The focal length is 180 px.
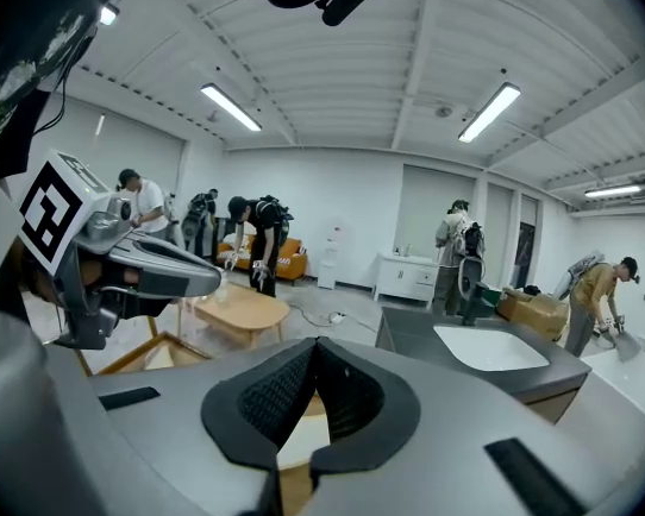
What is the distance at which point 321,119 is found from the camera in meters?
2.51

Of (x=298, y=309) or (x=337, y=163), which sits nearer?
(x=298, y=309)

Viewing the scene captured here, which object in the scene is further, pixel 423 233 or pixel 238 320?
pixel 423 233

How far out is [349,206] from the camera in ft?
10.70

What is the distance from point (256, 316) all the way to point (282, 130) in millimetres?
3017

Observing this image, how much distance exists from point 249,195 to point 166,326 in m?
3.11

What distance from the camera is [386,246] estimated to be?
319.5 cm

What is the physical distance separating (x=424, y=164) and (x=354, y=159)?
1.33 metres

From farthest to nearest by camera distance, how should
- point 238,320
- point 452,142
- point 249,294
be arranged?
point 452,142
point 249,294
point 238,320

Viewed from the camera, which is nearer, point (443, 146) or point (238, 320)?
point (238, 320)

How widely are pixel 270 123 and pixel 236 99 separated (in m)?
0.85

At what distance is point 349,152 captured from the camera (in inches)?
123.39

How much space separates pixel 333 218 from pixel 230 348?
8.929 feet

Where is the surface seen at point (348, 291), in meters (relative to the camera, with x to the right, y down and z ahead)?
(0.457, 0.605, 3.172)

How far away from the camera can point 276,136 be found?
322.0cm

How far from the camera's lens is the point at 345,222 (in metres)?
3.31

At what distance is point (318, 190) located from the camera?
3.35 metres

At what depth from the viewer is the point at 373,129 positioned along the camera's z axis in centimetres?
257.3

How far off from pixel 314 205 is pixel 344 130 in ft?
4.90

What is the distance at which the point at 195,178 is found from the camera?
311.2 cm

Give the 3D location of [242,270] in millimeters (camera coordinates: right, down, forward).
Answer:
(-1569, 251, 3334)

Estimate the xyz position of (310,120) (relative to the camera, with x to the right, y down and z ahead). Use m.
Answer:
(-0.198, -2.326, 2.589)

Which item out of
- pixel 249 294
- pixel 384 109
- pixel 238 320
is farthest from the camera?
pixel 384 109
